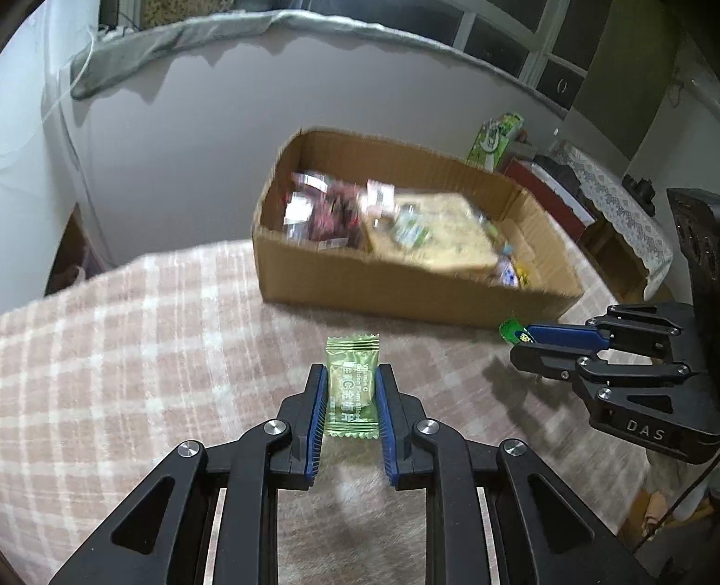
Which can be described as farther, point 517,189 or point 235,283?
point 517,189

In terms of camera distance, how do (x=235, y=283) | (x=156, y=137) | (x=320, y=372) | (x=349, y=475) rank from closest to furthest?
(x=320, y=372) → (x=349, y=475) → (x=235, y=283) → (x=156, y=137)

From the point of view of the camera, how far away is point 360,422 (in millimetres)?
111

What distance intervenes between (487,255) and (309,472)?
19.8 cm

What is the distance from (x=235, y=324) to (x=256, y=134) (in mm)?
510

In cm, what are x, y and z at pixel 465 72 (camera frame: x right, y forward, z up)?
(28.2, 55.3, 58.2)

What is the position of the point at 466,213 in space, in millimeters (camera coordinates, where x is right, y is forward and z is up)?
(91, 225, 67)

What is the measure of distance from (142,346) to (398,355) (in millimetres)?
179

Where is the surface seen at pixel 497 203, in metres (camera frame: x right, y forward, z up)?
(0.165, 0.304, 0.107)

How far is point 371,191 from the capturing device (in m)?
0.21

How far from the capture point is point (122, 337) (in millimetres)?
148

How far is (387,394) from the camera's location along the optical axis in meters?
0.10

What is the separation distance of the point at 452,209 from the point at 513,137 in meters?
0.75

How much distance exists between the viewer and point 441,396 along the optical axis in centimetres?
18.0

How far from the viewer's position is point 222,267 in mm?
204

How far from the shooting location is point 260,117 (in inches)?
19.21

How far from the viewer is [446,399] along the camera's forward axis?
0.591 ft

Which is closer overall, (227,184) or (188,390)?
(188,390)

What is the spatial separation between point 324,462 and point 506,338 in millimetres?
134

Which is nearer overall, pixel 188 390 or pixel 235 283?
pixel 188 390

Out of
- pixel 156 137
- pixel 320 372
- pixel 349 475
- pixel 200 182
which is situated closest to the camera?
pixel 320 372

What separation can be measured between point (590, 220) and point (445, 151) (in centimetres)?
52.8

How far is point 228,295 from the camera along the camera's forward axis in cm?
19.1
